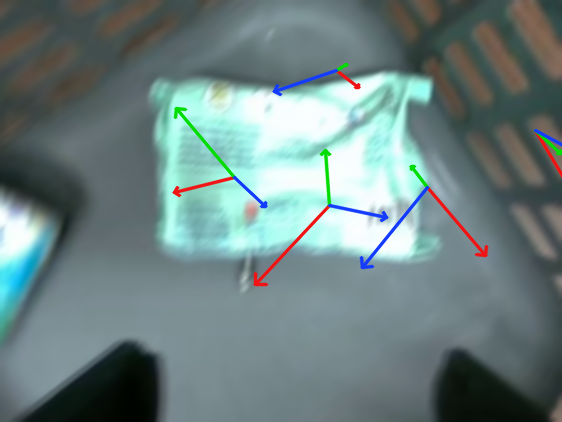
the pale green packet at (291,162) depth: 0.215m
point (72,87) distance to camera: 0.212m
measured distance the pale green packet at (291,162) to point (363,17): 0.073m
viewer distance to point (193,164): 0.208m
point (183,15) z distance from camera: 0.208m
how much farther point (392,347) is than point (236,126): 0.034m
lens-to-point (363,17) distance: 0.227m
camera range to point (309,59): 0.233m
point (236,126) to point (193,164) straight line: 0.022m
